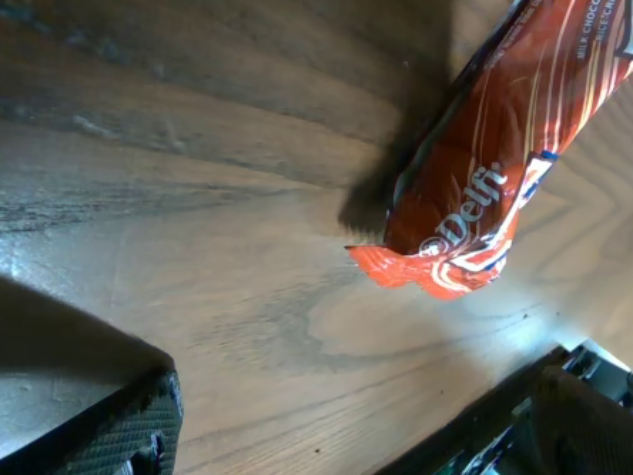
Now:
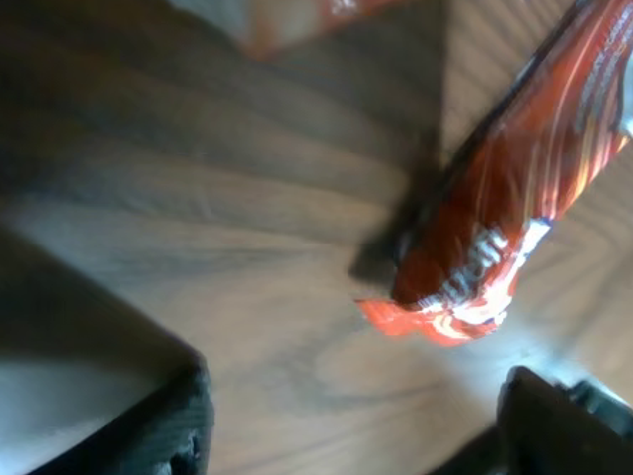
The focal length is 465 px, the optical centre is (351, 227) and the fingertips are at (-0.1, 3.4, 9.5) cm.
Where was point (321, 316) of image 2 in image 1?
[311, 265]
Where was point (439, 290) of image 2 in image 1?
[435, 232]
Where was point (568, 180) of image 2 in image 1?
[571, 110]
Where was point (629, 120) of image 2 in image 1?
out of view
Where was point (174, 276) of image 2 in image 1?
[141, 212]
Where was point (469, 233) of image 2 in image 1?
[466, 170]
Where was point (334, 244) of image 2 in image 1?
[321, 185]
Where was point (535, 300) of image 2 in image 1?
[536, 258]
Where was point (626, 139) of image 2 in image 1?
out of view
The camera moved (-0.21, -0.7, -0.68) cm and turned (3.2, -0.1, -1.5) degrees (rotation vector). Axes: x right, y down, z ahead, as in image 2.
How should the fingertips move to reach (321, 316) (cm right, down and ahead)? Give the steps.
Match in image 1: (311, 265)
Lens distortion: small
Corrected for the turn = (311, 265) rotated by (-3.2, 0.1, 1.5) degrees = (310, 290)
Parallax in y = 290 - 316 = -26 px
Pixels from centre = 290 - 227 = 63 px
Depth = (focal length · move down - pixels from centre · move ahead) / parallax = (465 · (-0.7) - 63 · (-0.68)) / (-26) = (-325.5 - (-42.84)) / (-26) = -282.66 / (-26) = 10.9 cm
Right of the camera = (x - centre x) · depth / focal length = (321 - 351) · 10.9 / 465 = -0.7 cm
Down from the camera = (y - centre y) · depth / focal length = (316 - 227) · 10.9 / 465 = 2.1 cm
From the fingertips = (right, down, depth) - fingertips = (-0.7, 2.1, 10.9) - (-0.1, 3.4, 9.5) = (-0.6, -1.3, 1.4) cm
Between the fingers? no
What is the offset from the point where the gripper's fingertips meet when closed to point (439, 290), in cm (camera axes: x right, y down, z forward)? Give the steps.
Match in image 1: (435, 232)
Lens distortion: small
Corrected for the turn = (435, 232) rotated by (-3.2, 0.1, 1.5) degrees = (436, 260)
Parallax in y = 260 - 290 = -30 px
Pixels from centre = 260 - 227 = 33 px
Depth = (focal length · move down - pixels from centre · move ahead) / parallax = (465 · (-0.7) - 33 · (-0.68)) / (-30) = (-325.5 - (-22.44)) / (-30) = -303.06 / (-30) = 10.1 cm
Right of the camera = (x - centre x) · depth / focal length = (439 - 351) · 10.1 / 465 = 1.9 cm
Down from the camera = (y - centre y) · depth / focal length = (290 - 227) · 10.1 / 465 = 1.4 cm
From the fingertips = (right, down, depth) - fingertips = (1.9, 1.4, 10.1) - (-0.1, 3.4, 9.5) = (2.0, -2.0, 0.6) cm
Between the fingers? maybe
